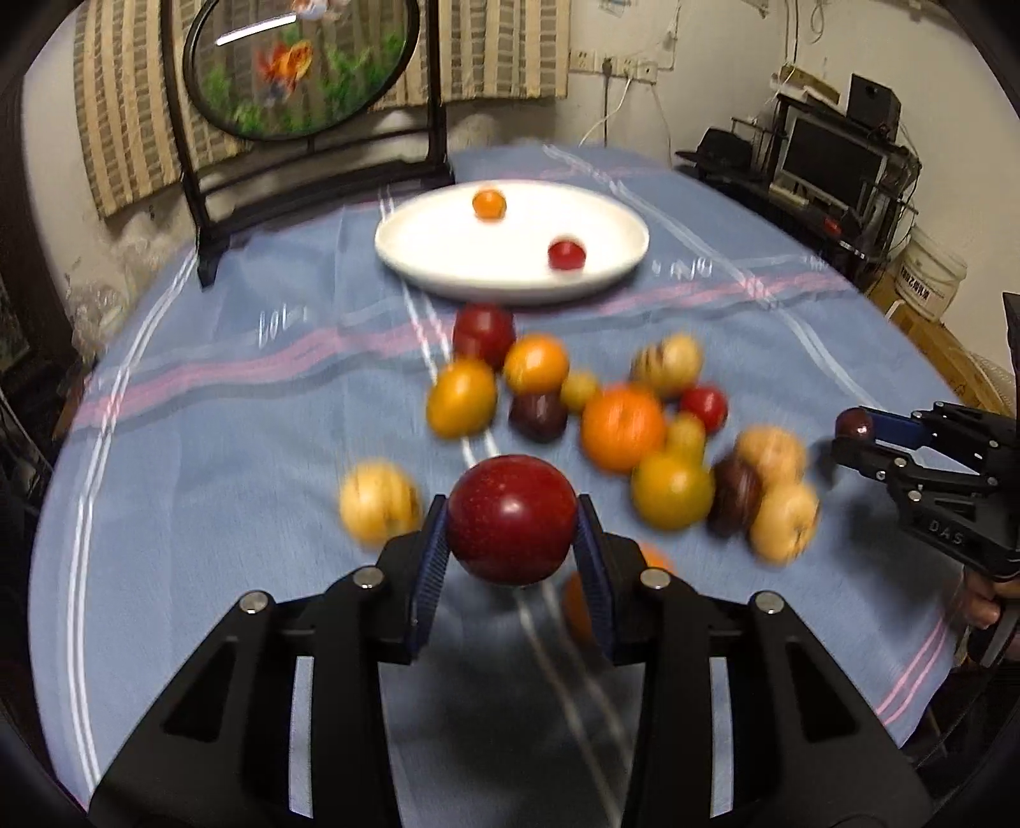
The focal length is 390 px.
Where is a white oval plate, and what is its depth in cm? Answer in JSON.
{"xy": [447, 255], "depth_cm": 34.5}
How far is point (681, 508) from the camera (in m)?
0.16
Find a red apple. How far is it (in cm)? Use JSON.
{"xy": [510, 516], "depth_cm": 9.5}
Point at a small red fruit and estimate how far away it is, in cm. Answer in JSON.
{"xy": [567, 255], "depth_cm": 30.3}
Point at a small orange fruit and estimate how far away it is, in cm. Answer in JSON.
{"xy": [489, 204], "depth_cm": 38.5}
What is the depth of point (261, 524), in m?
0.17
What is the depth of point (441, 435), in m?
0.21
